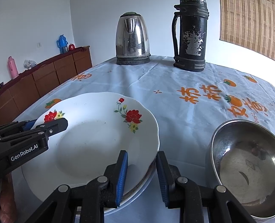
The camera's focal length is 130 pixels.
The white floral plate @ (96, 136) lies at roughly 180 mm from the camera.
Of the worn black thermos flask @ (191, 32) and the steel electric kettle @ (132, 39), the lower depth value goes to the worn black thermos flask.
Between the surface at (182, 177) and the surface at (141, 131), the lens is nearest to the surface at (182, 177).
